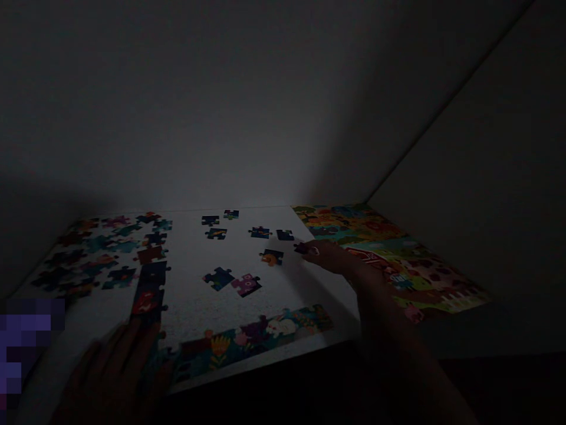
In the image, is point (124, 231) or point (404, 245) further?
point (404, 245)

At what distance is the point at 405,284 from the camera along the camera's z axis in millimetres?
440

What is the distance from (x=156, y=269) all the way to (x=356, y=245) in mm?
487

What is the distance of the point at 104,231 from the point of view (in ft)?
1.300

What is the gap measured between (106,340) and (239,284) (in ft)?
0.680

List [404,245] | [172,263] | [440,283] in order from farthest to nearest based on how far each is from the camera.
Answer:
1. [404,245]
2. [440,283]
3. [172,263]

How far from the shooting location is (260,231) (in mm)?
499

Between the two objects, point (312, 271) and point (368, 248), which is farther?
point (368, 248)

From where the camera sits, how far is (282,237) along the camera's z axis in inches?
19.43

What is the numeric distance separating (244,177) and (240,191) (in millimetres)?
58

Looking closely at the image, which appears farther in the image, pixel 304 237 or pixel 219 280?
pixel 304 237

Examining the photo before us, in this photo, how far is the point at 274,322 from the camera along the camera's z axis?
0.305m

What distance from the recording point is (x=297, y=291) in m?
0.361

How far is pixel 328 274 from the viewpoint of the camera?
411mm

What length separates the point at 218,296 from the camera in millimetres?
322

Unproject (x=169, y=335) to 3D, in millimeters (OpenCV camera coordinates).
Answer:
(-170, 243, 255)

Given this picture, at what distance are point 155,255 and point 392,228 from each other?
69.1cm

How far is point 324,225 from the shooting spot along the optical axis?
1.904ft

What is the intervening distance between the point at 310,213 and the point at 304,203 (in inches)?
2.42

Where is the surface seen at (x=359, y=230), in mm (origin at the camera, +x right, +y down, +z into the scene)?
(232, 73, 592)

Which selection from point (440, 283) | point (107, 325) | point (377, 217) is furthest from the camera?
point (377, 217)

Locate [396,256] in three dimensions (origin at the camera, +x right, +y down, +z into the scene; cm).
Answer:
(29.7, 15.4, 52.2)

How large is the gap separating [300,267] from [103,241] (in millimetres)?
452
